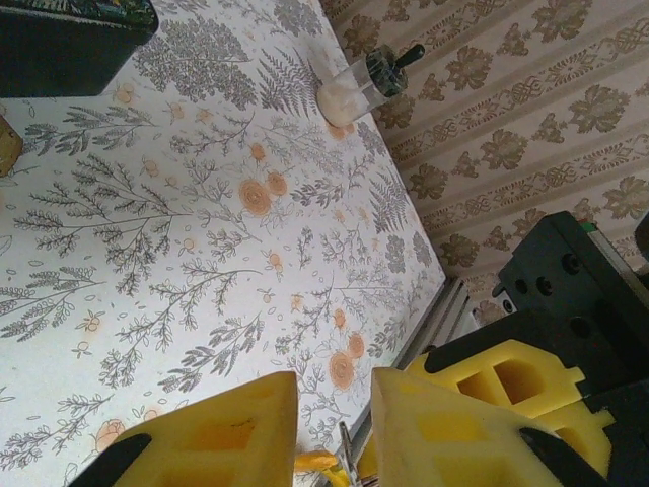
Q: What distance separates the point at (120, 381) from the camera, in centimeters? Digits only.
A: 25.4
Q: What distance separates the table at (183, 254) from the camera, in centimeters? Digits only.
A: 31.8
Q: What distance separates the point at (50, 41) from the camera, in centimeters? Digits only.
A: 21.8
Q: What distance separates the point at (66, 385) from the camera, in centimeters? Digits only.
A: 23.2
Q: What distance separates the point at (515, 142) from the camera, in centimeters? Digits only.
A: 62.4
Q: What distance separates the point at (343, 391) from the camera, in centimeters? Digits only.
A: 41.3
